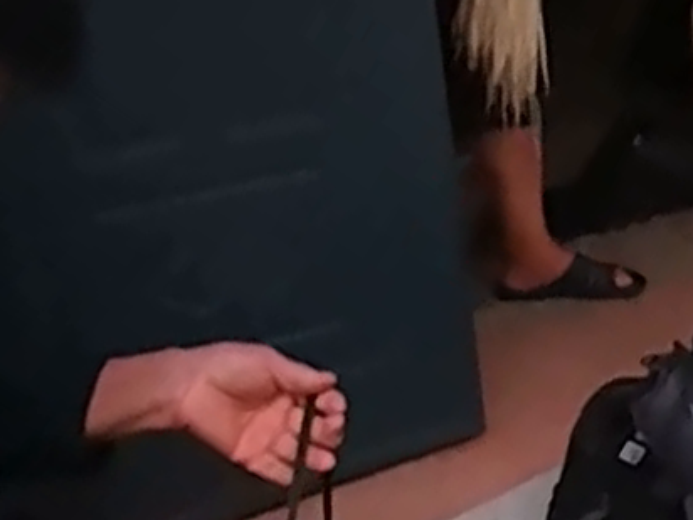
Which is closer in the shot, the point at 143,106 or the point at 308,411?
the point at 308,411

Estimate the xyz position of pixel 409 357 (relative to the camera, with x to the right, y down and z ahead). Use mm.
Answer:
(99, 146, 1788)

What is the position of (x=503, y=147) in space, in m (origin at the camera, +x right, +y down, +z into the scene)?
(0.280, -0.201, 2.060)

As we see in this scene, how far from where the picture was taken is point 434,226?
1.762 meters

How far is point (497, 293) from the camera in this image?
7.671 ft

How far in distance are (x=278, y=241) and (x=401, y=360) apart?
0.884 feet

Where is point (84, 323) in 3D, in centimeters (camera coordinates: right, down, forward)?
(-32.5, 7.8, 159.1)

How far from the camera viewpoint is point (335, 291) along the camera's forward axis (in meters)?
1.747

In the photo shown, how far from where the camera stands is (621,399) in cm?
152.9

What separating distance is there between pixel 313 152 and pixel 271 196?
0.276ft

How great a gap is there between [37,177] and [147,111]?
15.2cm

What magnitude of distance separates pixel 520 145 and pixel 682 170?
0.691m

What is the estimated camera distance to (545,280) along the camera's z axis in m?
2.203

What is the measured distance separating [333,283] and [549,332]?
0.527 metres

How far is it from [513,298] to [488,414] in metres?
0.511

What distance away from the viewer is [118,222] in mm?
1562

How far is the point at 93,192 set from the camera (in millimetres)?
1528

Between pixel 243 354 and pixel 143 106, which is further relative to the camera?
pixel 143 106

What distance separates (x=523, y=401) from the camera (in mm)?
1826

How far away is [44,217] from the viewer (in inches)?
58.96
